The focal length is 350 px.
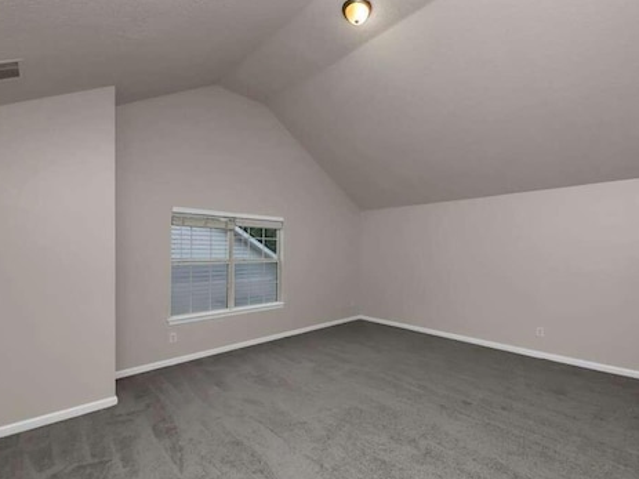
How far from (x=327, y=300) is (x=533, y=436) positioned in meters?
3.98

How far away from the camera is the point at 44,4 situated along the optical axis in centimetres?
171

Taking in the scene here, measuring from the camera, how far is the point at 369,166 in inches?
211

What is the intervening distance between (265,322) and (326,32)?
3.80 meters

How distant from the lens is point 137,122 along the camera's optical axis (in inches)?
159

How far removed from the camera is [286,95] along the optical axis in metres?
4.70

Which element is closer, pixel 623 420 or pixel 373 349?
pixel 623 420

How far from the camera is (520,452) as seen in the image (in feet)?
7.51

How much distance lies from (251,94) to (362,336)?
12.8 ft

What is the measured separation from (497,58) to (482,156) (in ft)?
4.73

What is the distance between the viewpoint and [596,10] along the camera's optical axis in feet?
7.74

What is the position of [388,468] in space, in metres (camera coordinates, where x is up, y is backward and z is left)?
(-1.45, -2.16, -0.44)

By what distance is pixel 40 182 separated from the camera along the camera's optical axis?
2.85 meters

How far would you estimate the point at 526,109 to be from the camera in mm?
3367

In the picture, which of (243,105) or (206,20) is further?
(243,105)

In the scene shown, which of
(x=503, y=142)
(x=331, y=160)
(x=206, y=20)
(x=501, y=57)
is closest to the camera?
(x=206, y=20)

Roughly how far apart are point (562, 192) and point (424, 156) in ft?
5.80

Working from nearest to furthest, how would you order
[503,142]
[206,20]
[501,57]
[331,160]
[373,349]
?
[206,20]
[501,57]
[503,142]
[373,349]
[331,160]

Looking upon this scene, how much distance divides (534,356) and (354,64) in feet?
13.7

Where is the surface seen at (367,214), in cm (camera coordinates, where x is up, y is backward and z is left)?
(47, -671, -95)

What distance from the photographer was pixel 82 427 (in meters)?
2.78

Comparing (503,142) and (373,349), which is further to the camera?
(373,349)

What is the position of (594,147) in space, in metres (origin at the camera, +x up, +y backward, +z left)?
(0.96, -3.51, -2.85)
